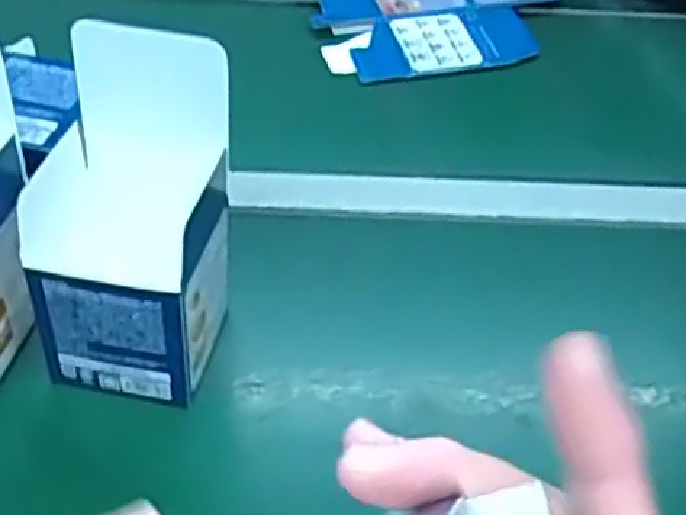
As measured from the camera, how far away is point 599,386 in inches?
6.48

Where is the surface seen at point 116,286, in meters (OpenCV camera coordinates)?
(-0.111, 0.014, 0.437)

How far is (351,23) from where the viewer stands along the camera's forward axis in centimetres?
76.3

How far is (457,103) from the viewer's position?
2.359ft

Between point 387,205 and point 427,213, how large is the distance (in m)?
0.028

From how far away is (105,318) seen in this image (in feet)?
1.491

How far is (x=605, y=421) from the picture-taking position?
0.164 meters

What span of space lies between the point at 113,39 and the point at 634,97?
0.600m

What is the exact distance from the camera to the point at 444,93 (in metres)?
0.720

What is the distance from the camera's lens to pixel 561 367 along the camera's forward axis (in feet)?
0.547

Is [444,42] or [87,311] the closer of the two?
[87,311]

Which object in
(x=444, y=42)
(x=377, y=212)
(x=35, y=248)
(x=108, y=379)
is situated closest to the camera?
(x=35, y=248)

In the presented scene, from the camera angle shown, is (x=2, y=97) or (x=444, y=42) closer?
(x=2, y=97)

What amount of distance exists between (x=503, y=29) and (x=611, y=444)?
2.152 feet

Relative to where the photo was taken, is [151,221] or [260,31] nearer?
[151,221]

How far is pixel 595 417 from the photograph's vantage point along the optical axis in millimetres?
163

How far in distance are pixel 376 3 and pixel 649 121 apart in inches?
12.12

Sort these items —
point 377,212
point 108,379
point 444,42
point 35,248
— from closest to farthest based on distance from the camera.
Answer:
point 35,248 → point 108,379 → point 377,212 → point 444,42

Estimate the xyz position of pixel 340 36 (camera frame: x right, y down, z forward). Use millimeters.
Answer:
(-3, -188, 758)

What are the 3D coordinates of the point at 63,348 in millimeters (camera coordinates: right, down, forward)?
(-149, 49, 476)

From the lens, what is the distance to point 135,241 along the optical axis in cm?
44.0

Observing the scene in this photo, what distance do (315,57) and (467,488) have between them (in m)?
0.597

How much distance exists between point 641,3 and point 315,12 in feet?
0.985
